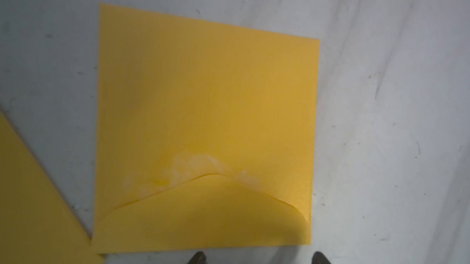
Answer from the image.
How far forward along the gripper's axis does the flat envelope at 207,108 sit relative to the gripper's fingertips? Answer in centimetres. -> 3 cm
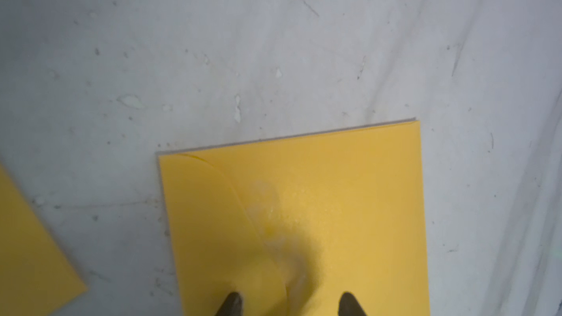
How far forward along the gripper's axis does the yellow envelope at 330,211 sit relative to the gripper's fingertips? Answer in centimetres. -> 3 cm
